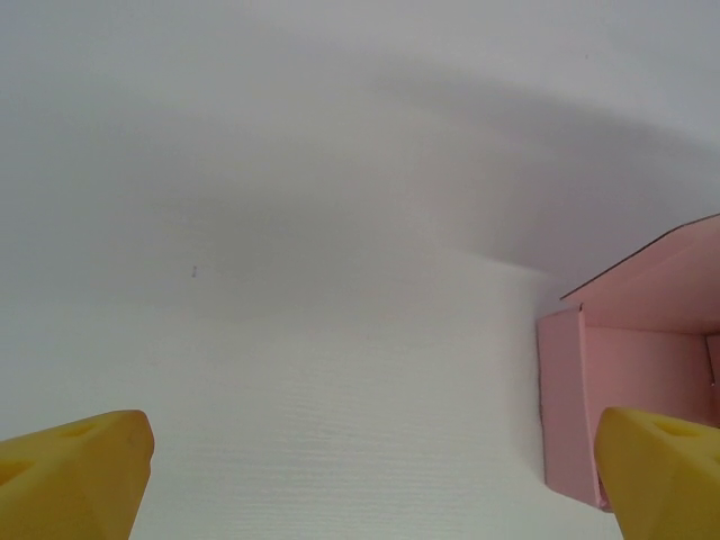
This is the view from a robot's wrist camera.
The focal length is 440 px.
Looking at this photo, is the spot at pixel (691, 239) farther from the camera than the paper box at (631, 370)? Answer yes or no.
no

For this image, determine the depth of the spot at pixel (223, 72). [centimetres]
Approximately 26.6 centimetres.

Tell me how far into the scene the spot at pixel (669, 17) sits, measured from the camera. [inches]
Approximately 16.5 inches.

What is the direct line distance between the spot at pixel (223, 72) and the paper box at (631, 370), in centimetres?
The distance is about 32.8 centimetres.

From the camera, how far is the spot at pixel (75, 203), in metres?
Looks like 0.223 metres.

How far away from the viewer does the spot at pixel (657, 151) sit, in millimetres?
Close to 364 millimetres.

